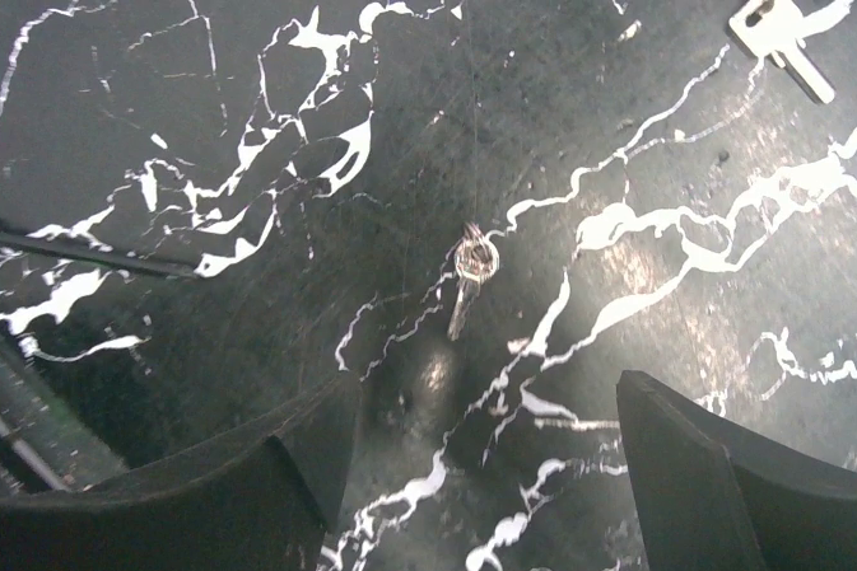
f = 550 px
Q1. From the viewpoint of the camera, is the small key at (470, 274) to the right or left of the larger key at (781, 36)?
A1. left

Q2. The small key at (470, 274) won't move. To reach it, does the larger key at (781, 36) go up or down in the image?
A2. down

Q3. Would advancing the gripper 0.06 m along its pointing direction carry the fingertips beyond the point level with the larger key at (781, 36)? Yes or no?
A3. no

